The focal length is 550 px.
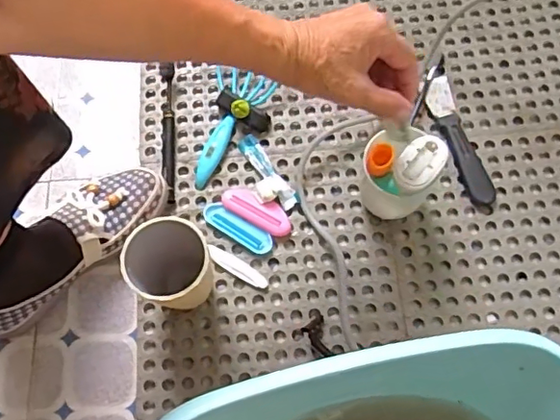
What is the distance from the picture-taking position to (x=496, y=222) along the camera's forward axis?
2.076 ft

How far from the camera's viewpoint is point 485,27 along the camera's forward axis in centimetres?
72.5

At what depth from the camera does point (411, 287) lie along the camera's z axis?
1.988ft

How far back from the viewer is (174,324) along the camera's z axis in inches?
23.43

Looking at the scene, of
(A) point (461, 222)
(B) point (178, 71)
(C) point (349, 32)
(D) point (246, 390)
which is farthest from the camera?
(B) point (178, 71)

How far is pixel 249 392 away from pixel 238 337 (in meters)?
0.229

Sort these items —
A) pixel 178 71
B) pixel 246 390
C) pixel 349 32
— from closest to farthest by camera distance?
pixel 246 390 → pixel 349 32 → pixel 178 71

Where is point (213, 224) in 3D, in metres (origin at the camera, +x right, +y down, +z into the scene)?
(-0.077, 0.017, 0.630)

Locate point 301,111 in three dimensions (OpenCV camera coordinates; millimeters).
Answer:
(27, -124, 688)

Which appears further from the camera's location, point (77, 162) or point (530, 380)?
point (77, 162)

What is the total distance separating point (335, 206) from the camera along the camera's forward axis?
2.101 ft

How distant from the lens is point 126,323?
59.8 cm

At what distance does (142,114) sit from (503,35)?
47.5 cm

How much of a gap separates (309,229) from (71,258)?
26.0 cm

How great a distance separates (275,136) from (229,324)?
233mm

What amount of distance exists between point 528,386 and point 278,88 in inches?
17.60

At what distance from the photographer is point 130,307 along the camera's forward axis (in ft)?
1.979

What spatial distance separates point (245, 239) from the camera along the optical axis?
62.1 centimetres

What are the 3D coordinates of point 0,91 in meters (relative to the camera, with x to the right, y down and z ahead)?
(-0.212, -0.090, 0.413)

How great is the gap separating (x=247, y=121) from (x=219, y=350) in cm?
26.8

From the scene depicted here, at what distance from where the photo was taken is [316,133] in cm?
67.9

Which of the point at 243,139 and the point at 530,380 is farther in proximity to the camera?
the point at 243,139
